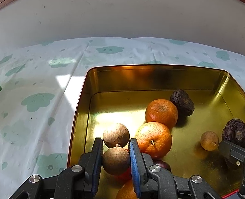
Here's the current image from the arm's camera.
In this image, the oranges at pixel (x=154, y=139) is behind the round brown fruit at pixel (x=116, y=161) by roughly 3.2 cm.
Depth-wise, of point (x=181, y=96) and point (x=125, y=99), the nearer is point (x=181, y=96).
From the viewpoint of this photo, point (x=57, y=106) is 20.4 cm away.
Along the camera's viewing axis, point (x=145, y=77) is 21.0 cm out.
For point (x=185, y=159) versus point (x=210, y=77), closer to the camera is point (x=185, y=159).
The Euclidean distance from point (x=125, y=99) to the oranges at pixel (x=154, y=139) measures 9.8 cm.
